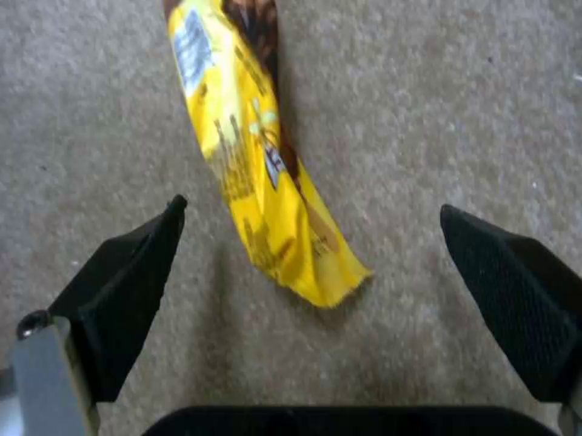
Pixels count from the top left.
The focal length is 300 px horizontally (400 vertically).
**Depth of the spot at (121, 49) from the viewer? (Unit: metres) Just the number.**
0.184

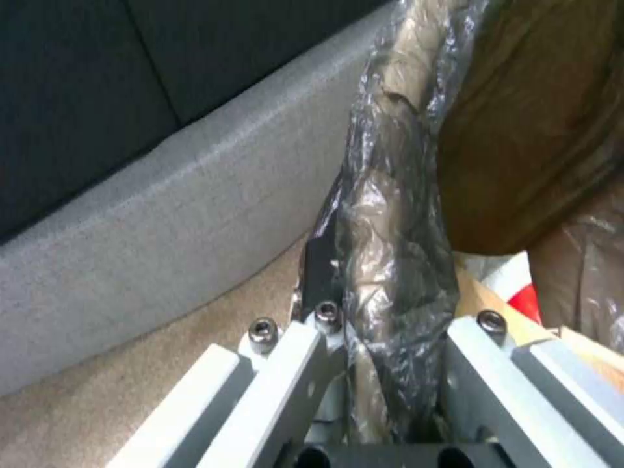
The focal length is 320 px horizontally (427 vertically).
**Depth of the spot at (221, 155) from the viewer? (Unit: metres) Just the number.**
0.316

